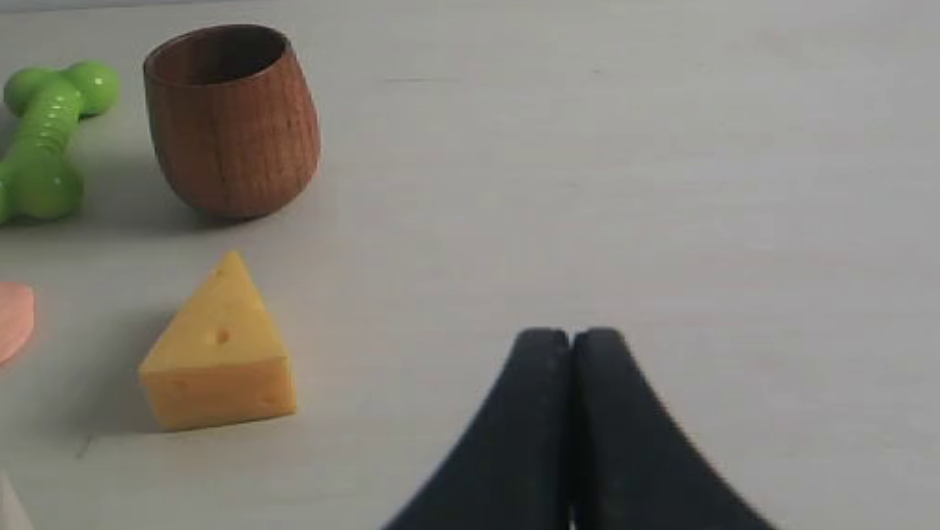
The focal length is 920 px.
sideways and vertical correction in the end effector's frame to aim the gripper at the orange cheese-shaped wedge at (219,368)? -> 115 millimeters to the left and 106 millimeters down
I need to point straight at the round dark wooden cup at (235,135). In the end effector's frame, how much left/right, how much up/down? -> 138 millimeters to the left and 62 millimeters down
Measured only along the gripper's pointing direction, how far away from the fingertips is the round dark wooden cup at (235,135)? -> 272 millimeters
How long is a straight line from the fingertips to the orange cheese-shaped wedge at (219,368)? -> 227 millimeters
